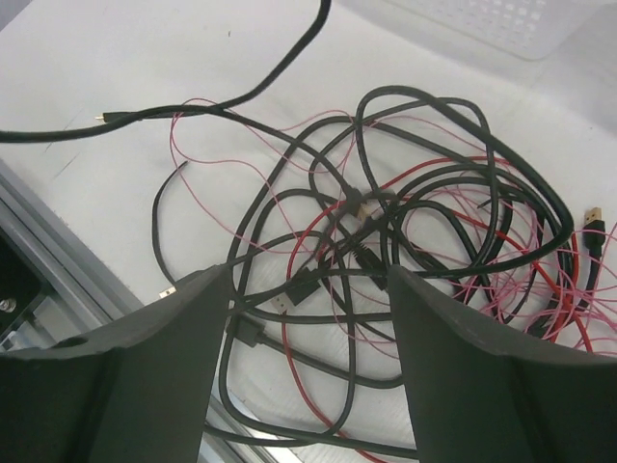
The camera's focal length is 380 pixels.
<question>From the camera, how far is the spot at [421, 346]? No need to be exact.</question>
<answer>11cm</answer>
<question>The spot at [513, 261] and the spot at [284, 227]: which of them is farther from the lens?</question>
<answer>The spot at [284, 227]</answer>
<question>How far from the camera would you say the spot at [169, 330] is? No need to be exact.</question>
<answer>9cm</answer>
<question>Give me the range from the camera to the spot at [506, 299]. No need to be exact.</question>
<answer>29cm</answer>
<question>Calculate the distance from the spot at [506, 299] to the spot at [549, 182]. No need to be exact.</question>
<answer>11cm</answer>
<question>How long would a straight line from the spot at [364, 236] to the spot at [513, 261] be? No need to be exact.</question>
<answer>12cm</answer>
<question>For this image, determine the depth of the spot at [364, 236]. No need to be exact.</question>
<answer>32cm</answer>
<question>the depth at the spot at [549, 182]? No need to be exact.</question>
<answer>31cm</answer>
